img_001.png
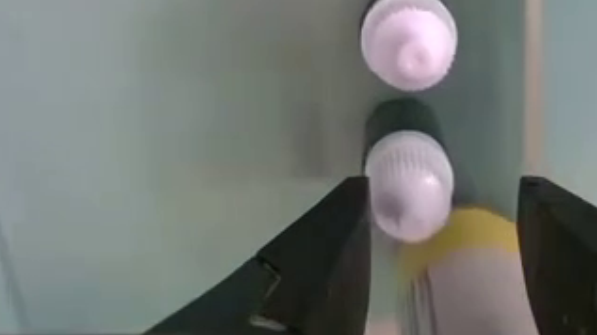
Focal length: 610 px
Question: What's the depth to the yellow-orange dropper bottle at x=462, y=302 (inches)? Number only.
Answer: 4.6

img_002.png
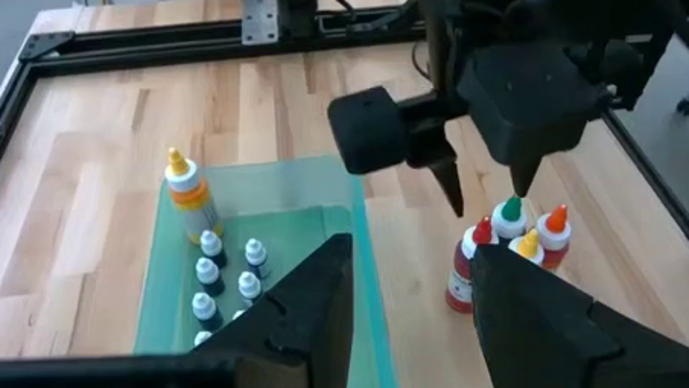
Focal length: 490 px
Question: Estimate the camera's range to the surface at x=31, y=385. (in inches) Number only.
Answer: 1.4

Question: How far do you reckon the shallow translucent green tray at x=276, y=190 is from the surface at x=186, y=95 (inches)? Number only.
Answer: 8.4

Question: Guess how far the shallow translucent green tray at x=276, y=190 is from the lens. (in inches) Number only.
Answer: 21.3

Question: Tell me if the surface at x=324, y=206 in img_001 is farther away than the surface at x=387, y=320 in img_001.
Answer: no

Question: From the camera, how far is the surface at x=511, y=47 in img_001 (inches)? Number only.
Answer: 5.4

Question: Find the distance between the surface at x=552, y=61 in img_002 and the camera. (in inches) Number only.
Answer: 9.2

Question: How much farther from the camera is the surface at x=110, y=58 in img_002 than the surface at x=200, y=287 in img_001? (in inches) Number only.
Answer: 20.2

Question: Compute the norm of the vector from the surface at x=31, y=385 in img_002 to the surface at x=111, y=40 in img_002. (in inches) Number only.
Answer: 31.2

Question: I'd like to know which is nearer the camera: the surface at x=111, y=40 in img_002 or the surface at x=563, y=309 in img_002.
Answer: surface at x=563, y=309 in img_002

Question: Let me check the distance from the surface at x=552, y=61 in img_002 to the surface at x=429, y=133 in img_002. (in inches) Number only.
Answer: 3.1

